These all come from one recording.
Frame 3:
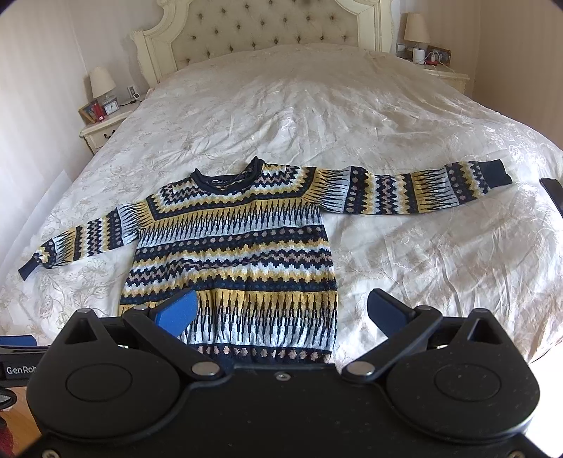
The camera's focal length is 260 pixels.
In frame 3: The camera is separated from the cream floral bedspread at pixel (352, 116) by 31.3 inches.
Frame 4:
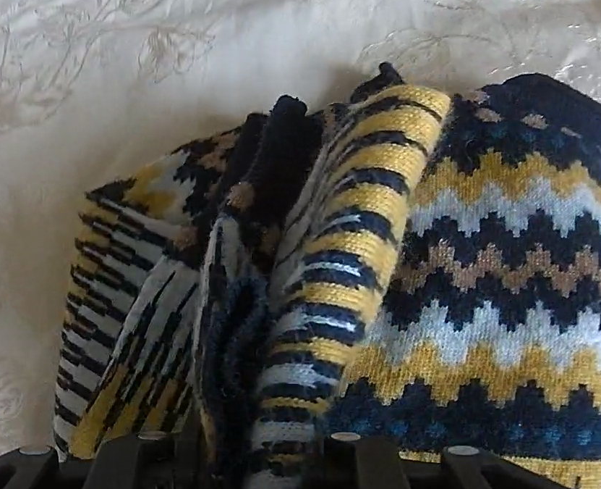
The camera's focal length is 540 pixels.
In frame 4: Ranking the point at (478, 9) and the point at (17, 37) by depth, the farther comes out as the point at (17, 37).
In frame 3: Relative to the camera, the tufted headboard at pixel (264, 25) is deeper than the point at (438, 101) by 22.8 inches.
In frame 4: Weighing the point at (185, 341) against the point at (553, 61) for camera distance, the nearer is the point at (185, 341).
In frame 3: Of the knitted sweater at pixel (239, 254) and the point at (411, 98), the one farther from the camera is the point at (411, 98).
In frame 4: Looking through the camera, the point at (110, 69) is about 11.9 inches away.
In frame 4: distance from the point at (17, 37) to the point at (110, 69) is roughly 4.5 inches
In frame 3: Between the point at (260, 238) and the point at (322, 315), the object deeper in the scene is the point at (260, 238).
